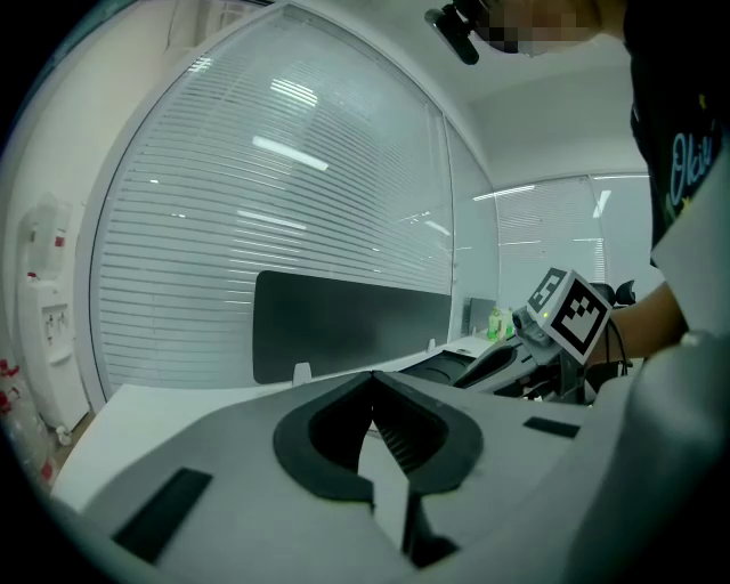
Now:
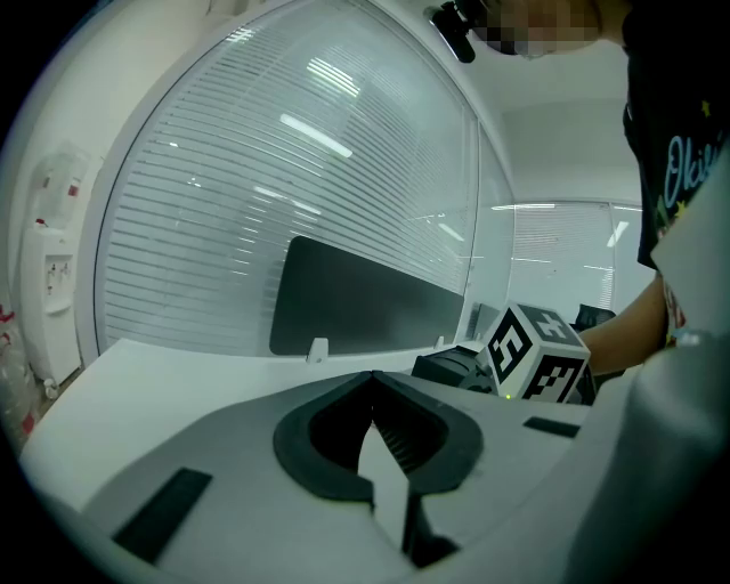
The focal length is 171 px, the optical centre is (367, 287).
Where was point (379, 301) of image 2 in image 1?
[358, 316]
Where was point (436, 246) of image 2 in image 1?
[414, 250]
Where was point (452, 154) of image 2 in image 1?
[420, 153]
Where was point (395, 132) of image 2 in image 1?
[355, 142]
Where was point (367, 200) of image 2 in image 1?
[333, 217]
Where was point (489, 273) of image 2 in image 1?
[477, 264]
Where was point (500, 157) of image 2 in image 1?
[472, 147]
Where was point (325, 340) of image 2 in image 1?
[307, 364]
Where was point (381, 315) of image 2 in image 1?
[362, 329]
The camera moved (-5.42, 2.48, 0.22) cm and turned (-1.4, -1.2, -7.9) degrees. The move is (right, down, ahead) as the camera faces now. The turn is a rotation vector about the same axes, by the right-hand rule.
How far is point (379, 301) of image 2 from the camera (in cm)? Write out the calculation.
Same point in image 1: (358, 316)
Lens distortion: small
With the camera's turn undone = (358, 316) rotated by (1.4, 1.2, 7.9) degrees = (358, 310)
Shift in x = 358 - 379 = -21 px
Pixels from centre = 358 - 367 = -9 px
Depth = (focal length · move right - pixels from centre · move ahead) / shift = (171 · (-5.42) - (-9) · 0.22) / (-21) = (-926.82 - (-1.98)) / (-21) = -924.84 / (-21) = 44.0 cm
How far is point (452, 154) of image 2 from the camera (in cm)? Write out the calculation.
Same point in image 1: (420, 153)
Lens distortion: too large to triangulate
Depth ≈ 65.5 cm
